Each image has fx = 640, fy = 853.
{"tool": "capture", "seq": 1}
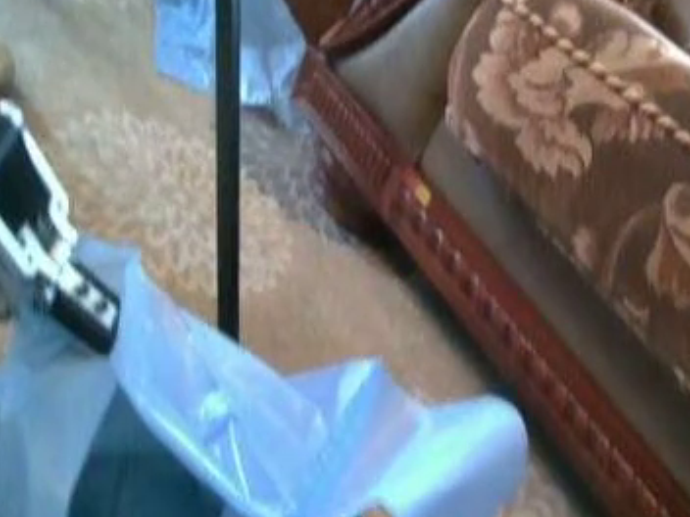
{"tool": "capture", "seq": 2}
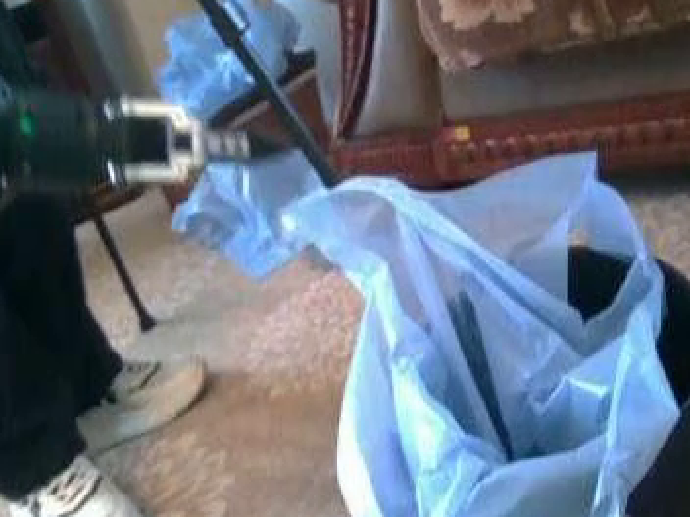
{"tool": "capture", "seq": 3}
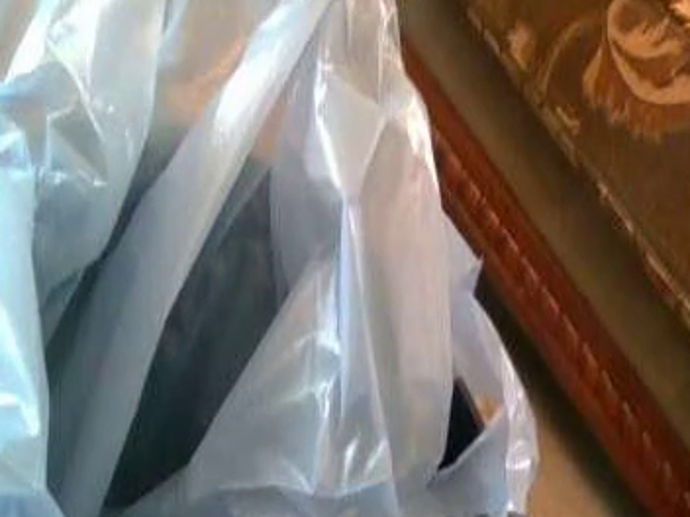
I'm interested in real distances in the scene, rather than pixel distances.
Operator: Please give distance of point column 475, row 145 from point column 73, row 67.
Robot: Around 28.0 in, point to point.
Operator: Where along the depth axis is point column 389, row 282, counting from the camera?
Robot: About 10.0 in.
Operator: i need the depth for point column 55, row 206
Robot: It's roughly 7.7 in from the lens.
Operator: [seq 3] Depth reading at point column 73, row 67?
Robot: Around 8.0 in.
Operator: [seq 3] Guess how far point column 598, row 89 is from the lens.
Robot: 27.4 in or so.
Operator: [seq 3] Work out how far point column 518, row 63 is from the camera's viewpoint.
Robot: Somewhere near 29.0 in.
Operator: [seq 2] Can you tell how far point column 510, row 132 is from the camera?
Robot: It's 44.3 in away.
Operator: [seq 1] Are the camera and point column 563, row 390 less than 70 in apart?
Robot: Yes.
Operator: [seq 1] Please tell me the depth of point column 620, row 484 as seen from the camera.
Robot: Approximately 30.0 in.
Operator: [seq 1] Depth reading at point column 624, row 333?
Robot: Estimated at 30.0 in.
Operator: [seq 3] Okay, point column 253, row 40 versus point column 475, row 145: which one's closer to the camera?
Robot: Point column 253, row 40, by the look of it.
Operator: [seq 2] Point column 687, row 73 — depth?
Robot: 36.6 in, roughly.
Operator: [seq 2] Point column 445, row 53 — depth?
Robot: 42.1 in, roughly.
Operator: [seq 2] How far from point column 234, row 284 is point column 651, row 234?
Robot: roughly 34.2 in
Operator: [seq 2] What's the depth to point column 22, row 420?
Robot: Roughly 35.2 in.
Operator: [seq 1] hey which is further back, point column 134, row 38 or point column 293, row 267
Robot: I'd go with point column 134, row 38.
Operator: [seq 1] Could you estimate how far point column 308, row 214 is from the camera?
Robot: I'd say 43.8 in.
